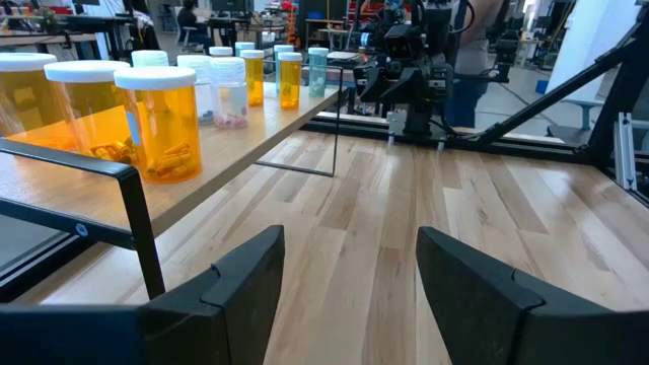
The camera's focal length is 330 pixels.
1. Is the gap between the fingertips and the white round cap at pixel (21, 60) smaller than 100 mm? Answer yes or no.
no
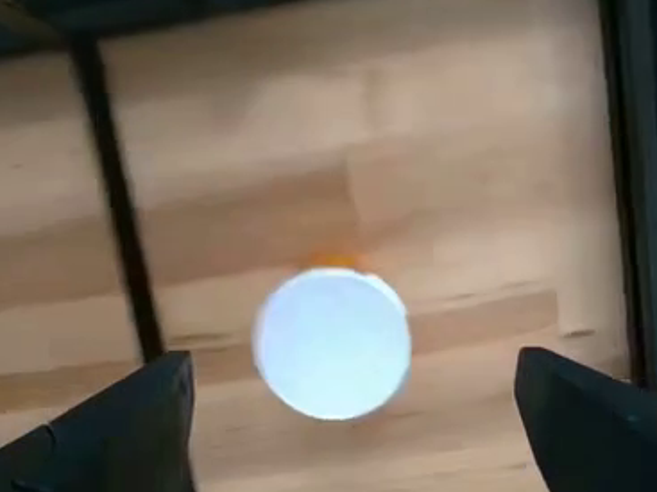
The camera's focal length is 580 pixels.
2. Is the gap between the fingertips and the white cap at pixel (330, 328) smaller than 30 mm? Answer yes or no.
no
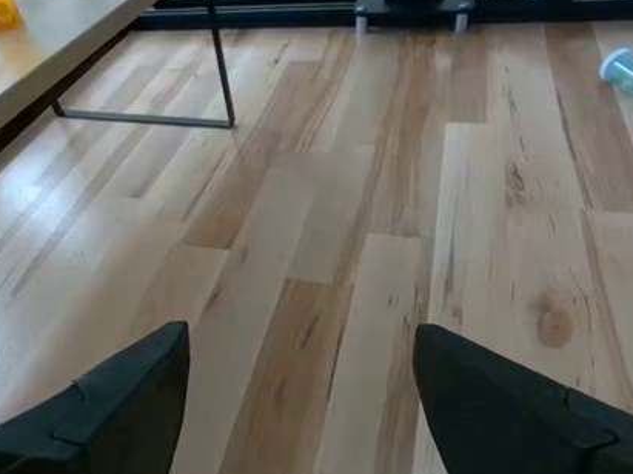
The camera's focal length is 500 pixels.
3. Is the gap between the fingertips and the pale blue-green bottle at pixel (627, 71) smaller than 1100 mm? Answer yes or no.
yes
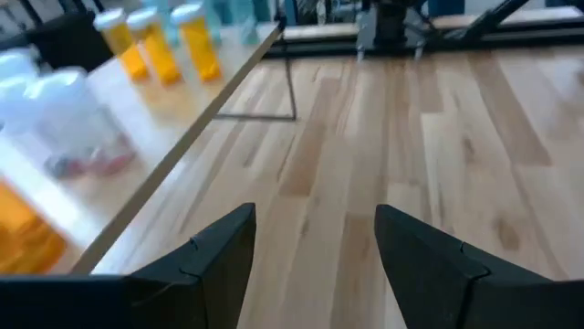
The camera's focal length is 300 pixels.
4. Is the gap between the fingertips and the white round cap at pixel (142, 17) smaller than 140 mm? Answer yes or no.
no
